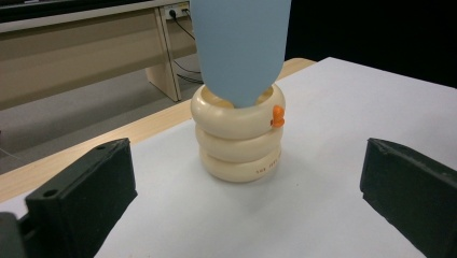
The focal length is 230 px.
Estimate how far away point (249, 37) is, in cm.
17.0
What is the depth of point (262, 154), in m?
0.253
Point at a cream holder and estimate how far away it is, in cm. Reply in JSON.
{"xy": [238, 132], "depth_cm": 22.2}
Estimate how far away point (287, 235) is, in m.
0.218
